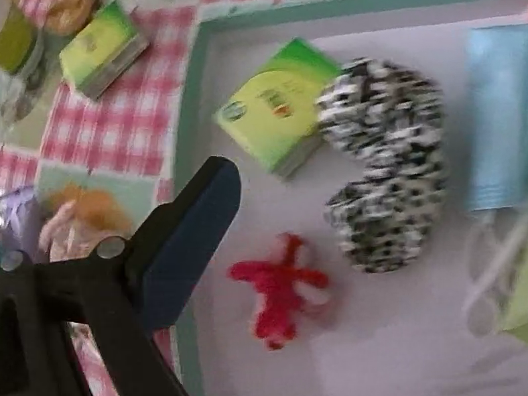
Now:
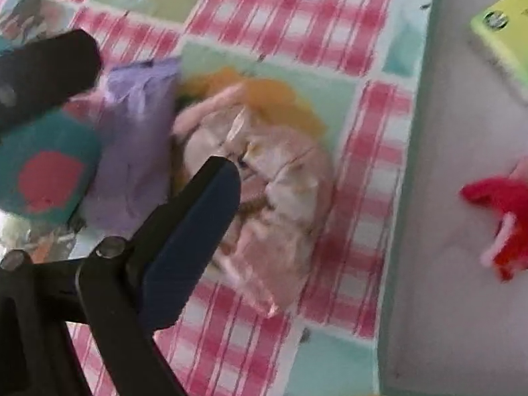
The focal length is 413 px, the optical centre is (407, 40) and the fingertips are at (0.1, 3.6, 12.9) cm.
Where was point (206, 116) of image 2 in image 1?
[54, 231]
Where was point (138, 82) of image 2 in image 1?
[14, 208]
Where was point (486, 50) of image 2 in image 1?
[234, 140]
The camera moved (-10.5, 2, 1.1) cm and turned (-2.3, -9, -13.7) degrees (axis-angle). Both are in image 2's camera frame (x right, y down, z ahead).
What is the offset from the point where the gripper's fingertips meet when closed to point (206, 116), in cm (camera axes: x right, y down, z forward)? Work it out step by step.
In image 1: (54, 231)
Lens distortion: too large to triangulate
Depth by eye ≈ 18.4 cm
Right of the camera ≈ -10.0 cm
Down from the camera ≈ 3.8 cm
Offset = (right, down, depth) − fingertips = (-10.0, 3.8, 18.4) − (0.1, 3.6, 12.9) = (-10.1, 0.2, 5.5) cm
Would the fingertips close on that exact spot? no
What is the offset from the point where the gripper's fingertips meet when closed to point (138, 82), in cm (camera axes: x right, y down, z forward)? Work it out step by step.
In image 1: (14, 208)
Lens distortion: too large to triangulate
Depth by eye ≈ 19.7 cm
Right of the camera ≈ -15.3 cm
Down from the camera ≈ 2.4 cm
Offset = (right, down, depth) − fingertips = (-15.3, 2.4, 19.7) − (0.1, 3.6, 12.9) = (-15.4, -1.2, 6.8) cm
Would the fingertips close on that exact spot? no
